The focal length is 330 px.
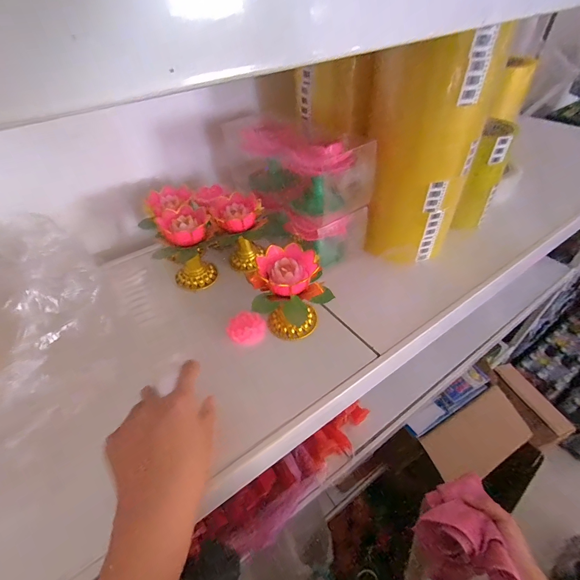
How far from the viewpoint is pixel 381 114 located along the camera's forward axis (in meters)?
0.43

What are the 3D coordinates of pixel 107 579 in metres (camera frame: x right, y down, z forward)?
(-0.113, 0.180, 0.204)

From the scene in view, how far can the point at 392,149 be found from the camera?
44.5cm

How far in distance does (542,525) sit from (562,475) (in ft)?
0.70

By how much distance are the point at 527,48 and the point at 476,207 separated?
21.76 inches

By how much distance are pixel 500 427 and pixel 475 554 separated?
1.683ft

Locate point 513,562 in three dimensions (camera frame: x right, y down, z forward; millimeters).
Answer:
(264, 322, 386)

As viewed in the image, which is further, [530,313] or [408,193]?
[530,313]

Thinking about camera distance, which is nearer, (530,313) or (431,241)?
(431,241)

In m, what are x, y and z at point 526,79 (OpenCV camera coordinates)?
(0.452, -0.403, 0.625)

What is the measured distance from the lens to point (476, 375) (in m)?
0.87

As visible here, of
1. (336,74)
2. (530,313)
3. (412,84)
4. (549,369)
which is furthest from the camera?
(549,369)

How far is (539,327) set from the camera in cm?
118.8

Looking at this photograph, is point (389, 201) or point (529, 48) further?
point (529, 48)

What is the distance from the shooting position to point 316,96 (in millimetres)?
460

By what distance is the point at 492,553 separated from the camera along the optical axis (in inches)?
15.43

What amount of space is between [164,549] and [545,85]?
1.08 metres

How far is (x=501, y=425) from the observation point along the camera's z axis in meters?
0.82

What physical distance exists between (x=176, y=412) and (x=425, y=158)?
0.42 m

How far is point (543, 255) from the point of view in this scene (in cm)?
97.7

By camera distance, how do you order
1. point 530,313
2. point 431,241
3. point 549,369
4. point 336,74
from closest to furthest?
1. point 336,74
2. point 431,241
3. point 530,313
4. point 549,369

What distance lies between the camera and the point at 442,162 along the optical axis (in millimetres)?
424

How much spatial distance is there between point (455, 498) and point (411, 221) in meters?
0.39
